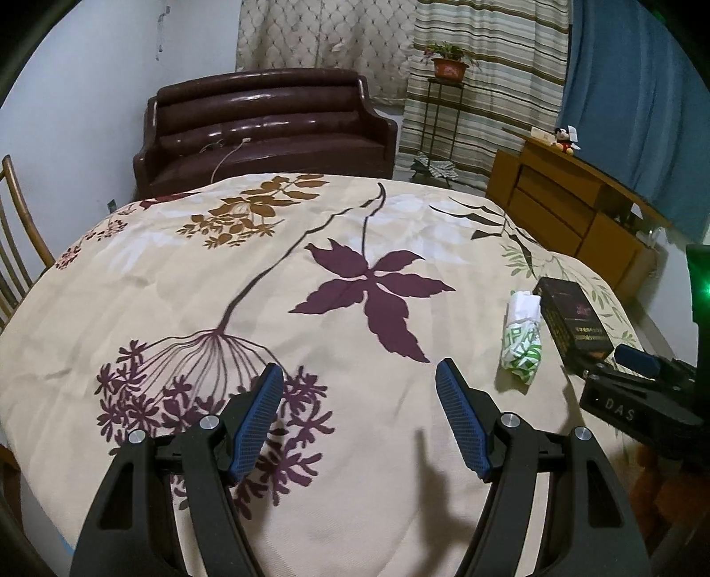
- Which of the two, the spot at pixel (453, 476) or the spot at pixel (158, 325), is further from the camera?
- the spot at pixel (158, 325)
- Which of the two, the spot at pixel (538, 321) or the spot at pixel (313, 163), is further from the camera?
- the spot at pixel (313, 163)
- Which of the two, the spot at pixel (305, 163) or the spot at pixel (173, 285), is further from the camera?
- the spot at pixel (305, 163)
